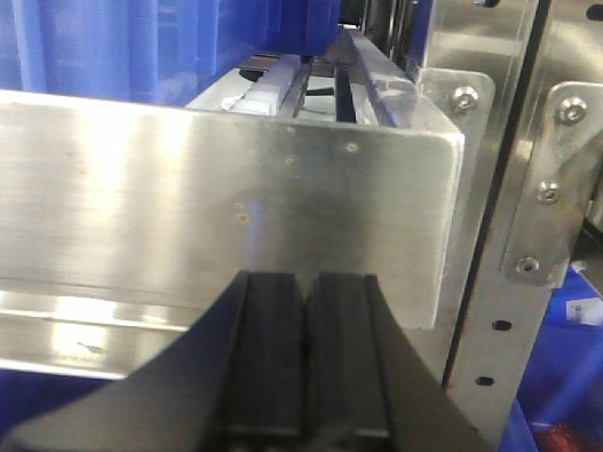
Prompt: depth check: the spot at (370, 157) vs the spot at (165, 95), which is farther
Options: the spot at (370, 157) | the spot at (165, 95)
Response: the spot at (165, 95)

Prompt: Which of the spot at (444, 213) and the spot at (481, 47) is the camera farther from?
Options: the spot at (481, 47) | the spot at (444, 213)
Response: the spot at (481, 47)

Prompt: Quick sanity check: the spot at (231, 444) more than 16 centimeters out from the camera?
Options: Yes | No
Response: No

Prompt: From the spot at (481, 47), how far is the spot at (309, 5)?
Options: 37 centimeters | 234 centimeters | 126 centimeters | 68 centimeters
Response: 37 centimeters

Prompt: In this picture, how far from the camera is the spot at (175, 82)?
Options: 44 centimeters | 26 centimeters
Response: 26 centimeters

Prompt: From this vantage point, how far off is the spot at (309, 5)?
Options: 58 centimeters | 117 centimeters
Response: 58 centimeters

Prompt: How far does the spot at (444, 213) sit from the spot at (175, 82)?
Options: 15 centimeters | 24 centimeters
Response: 15 centimeters

